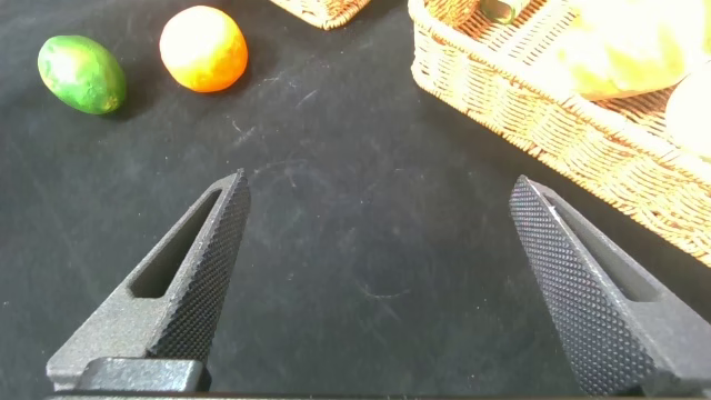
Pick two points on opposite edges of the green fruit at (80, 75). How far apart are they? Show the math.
True span ≈ 6.1 cm
Edge pixels: (62, 100), (102, 47)
Apparent span = √((102 − 62)² + (100 − 47)²) = 66 px
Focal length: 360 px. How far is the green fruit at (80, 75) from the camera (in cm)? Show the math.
Distance from the camera = focal length × true span / apparent span = 360 × 6.1 / 66 = 33.3 cm
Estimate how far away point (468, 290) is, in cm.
23.8
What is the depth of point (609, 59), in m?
0.220
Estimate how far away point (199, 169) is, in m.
0.314
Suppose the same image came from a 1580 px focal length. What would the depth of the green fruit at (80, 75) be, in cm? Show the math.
Distance from the camera = focal length × true span / apparent span = 1580 × 6.1 / 66 = 146.0 cm
